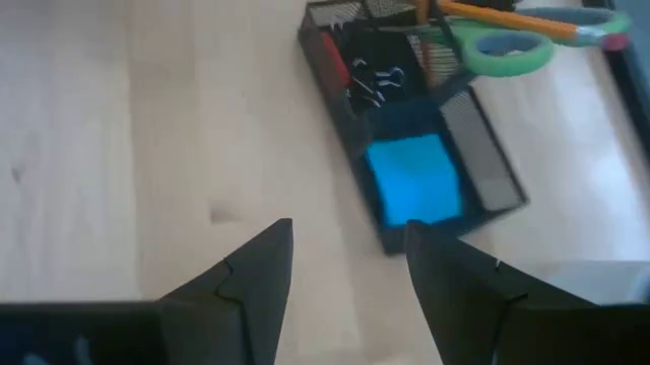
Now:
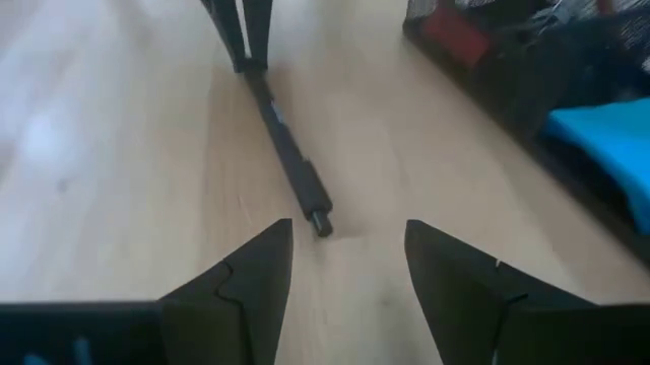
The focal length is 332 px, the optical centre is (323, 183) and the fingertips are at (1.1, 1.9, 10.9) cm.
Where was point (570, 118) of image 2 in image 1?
[377, 150]
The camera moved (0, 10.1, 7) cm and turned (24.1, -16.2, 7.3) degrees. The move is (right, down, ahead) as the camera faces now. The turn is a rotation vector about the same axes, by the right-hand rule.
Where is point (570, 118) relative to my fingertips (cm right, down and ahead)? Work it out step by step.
Same point in image 1: (377, 150)
Lens distortion: small
Without the rotation = (377, 150) rotated by (-24.1, 16.2, -7.3) degrees = (492, 283)
Parallax in y = 283 - 118 = 165 px
Pixels from centre = 283 - 183 = 100 px
Depth = (focal length * move down - pixels from centre * move ahead) / parallax = (332 * 10.1 - 100 * 7) / 165 = (3353.2 - 700) / 165 = 2653.2 / 165 = 16.1 cm
Right of the camera = (x - centre x) * depth / focal length = (570 - 323) * 16.1 / 332 = 12.0 cm
Down from the camera = (y - centre y) * depth / focal length = (118 - 183) * 16.1 / 332 = -3.2 cm
From the fingertips = (right, down, depth) - fingertips = (12.0, -3.2, 16.1) - (1.1, 1.9, 10.9) = (10.9, -5.1, 5.2) cm
Would the fingertips close on that exact spot? no
